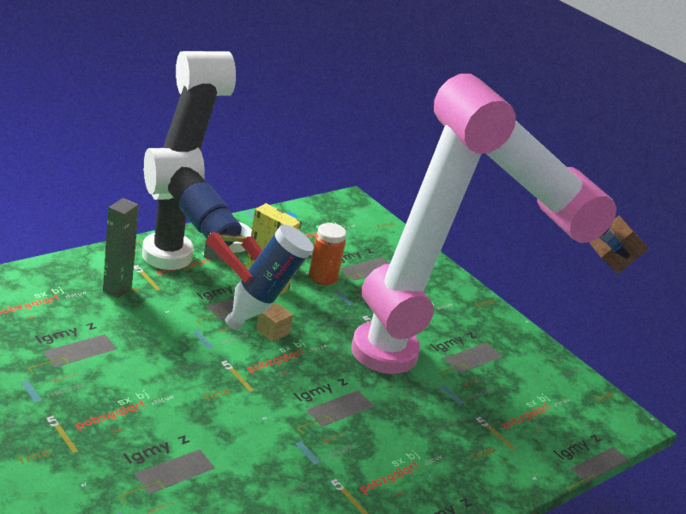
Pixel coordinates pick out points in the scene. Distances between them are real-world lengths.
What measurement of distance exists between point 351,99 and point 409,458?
3.279 meters

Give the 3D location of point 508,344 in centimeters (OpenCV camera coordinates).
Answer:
(34.9, 18.5, 217.1)

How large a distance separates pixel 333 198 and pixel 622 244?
0.746 metres

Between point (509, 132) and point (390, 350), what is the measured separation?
0.496 metres

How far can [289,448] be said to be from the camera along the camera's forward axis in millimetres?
1791

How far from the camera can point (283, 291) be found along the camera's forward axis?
2179 mm

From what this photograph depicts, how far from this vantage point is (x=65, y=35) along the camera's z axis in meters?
4.949

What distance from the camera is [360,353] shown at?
79.37 inches

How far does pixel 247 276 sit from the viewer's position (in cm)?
167.2

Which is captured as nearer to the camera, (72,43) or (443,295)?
(443,295)

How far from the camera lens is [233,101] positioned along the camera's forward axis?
466.1cm

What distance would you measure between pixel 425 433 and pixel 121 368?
1.866 feet

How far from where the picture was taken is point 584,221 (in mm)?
1906

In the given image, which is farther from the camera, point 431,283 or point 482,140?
point 431,283

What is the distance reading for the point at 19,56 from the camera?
4654 mm

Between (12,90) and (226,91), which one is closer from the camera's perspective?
(226,91)

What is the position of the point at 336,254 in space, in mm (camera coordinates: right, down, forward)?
(-14, -5, 2191)
